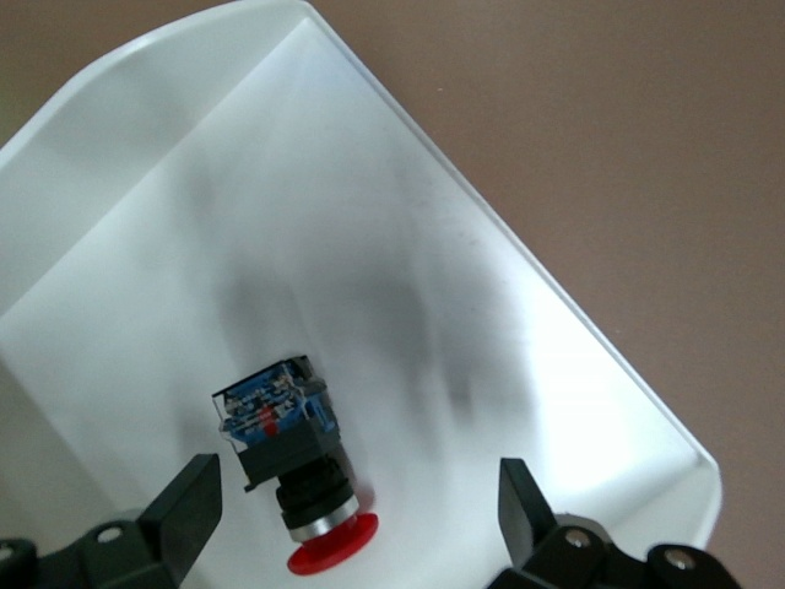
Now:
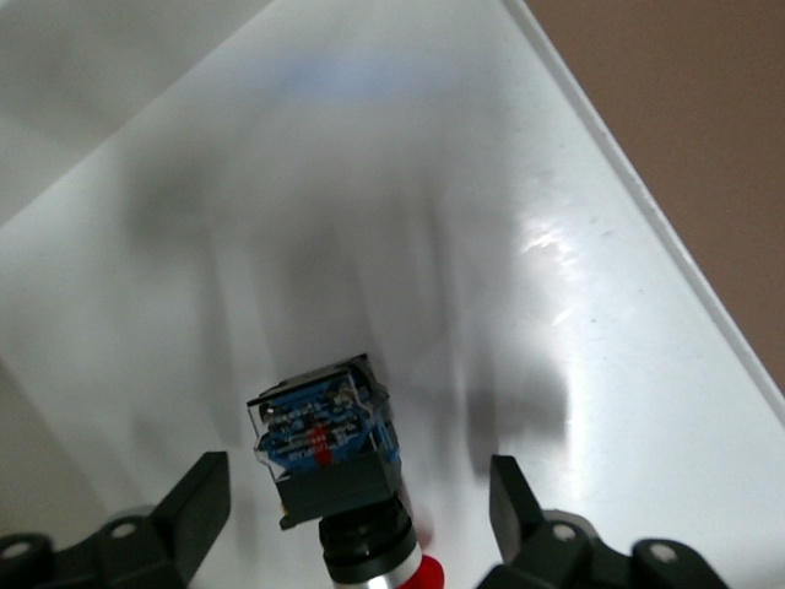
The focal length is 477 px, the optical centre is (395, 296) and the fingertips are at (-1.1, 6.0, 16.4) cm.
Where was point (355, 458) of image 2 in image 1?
[293, 427]
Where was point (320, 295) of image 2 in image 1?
[267, 314]
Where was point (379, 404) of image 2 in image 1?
[317, 391]
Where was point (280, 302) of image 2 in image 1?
[237, 321]
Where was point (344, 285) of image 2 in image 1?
[284, 305]
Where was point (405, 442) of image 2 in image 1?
[343, 422]
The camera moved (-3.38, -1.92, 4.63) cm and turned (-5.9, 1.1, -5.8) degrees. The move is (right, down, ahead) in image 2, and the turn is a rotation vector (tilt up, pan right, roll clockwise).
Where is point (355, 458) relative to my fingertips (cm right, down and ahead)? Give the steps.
Same point in image 1: (293, 427)
Lens distortion: small
Without the rotation = (293, 427) rotated by (5.9, -1.1, 5.8) degrees = (276, 365)
Parallax in y = 365 - 458 = -93 px
Pixels from centre = 365 - 296 = 69 px
Depth = (focal length * move down - pixels from centre * move ahead) / parallax = (477 * (-1.92) - 69 * 4.63) / (-93) = (-915.84 - 319.47) / (-93) = -1235.31 / (-93) = 13.3 cm
Right of the camera = (x - centre x) * depth / focal length = (355 - 395) * 13.3 / 477 = -1.1 cm
Down from the camera = (y - centre y) * depth / focal length = (458 - 296) * 13.3 / 477 = 4.5 cm
Offset = (right, down, depth) - fingertips = (-1.1, 4.5, 13.3) - (-1.1, 6.0, 16.4) = (0.0, -1.5, -3.1) cm
Would closing now pinch that exact spot? maybe
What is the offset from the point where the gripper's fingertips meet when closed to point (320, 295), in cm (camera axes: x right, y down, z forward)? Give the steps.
Same point in image 1: (267, 314)
Lens distortion: small
Without the rotation = (267, 314) rotated by (5.9, -1.1, 5.8) degrees = (258, 251)
Parallax in x = 258 - 320 = -62 px
Pixels from centre = 258 - 395 = -137 px
Depth = (focal length * move right - pixels from centre * move ahead) / parallax = (477 * (-3.38) - (-137) * 4.63) / (-62) = (-1612.26 - (-634.31)) / (-62) = -977.95 / (-62) = 15.8 cm
Right of the camera = (x - centre x) * depth / focal length = (320 - 395) * 15.8 / 477 = -2.5 cm
Down from the camera = (y - centre y) * depth / focal length = (295 - 296) * 15.8 / 477 = 0.0 cm
Offset = (right, down, depth) - fingertips = (-2.5, 0.0, 15.8) - (-1.1, 6.0, 16.4) = (-1.4, -6.0, -0.6) cm
Would closing now pinch that exact spot? no
